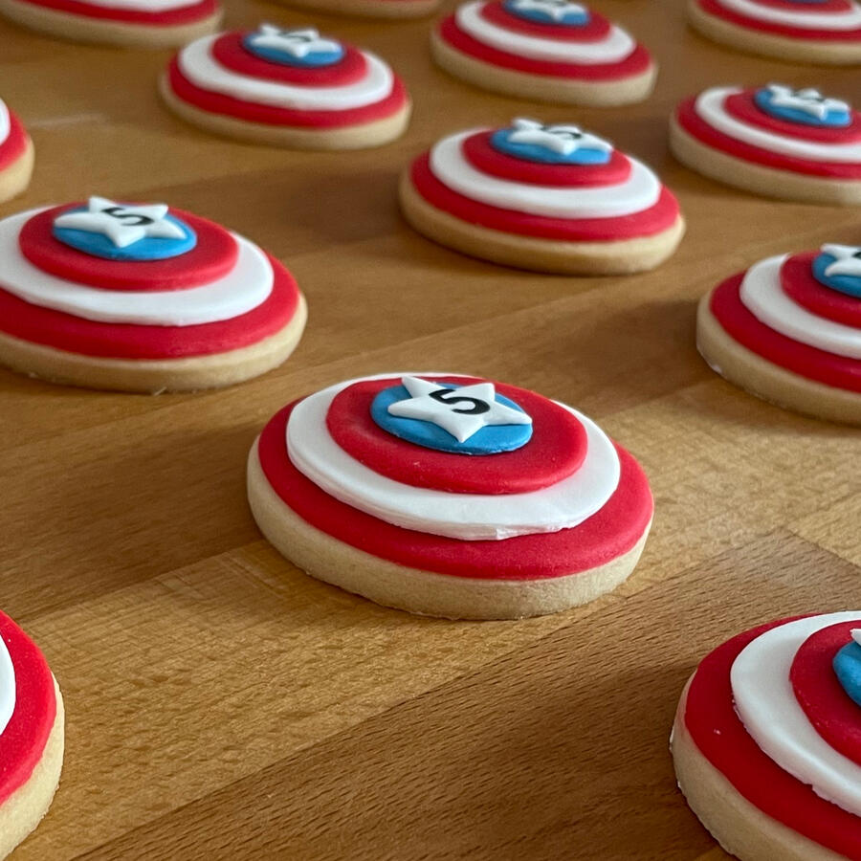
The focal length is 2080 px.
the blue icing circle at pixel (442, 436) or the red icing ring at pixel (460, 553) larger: The red icing ring
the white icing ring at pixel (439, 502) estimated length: 5 centimetres
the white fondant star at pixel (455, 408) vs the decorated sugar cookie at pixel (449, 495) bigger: The decorated sugar cookie
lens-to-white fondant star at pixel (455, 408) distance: 36 centimetres
